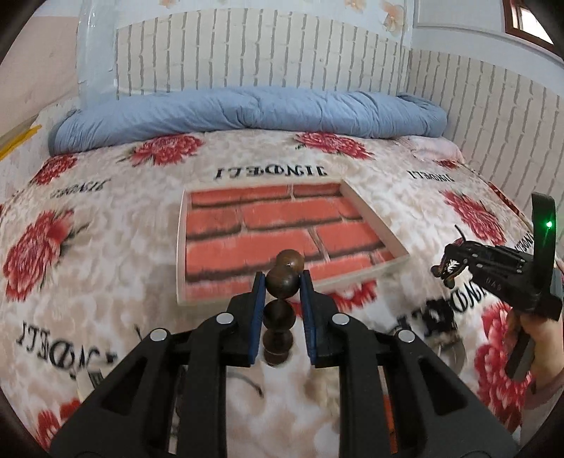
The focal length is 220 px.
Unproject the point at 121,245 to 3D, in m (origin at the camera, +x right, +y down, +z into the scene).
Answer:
(-0.264, 0.034, 0.287)

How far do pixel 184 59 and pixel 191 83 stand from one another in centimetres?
15.6

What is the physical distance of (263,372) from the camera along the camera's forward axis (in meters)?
0.19

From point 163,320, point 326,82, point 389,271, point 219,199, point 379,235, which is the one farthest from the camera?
point 326,82

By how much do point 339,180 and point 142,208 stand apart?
416 mm

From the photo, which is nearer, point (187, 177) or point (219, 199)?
point (219, 199)

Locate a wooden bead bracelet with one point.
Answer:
(282, 292)

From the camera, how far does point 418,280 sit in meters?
0.30

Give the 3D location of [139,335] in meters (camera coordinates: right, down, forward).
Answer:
(-0.167, 0.131, 0.189)

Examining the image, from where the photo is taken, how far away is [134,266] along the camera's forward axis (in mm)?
261

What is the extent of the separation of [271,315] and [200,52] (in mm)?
1268

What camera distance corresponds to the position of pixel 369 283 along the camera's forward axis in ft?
0.96

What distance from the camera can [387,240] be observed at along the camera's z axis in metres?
0.35

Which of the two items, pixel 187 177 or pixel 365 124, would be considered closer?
pixel 187 177

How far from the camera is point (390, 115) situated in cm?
81.9

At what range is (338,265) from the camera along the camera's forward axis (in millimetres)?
313

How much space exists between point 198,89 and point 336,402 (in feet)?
4.34

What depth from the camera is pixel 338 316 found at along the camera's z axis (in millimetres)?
74
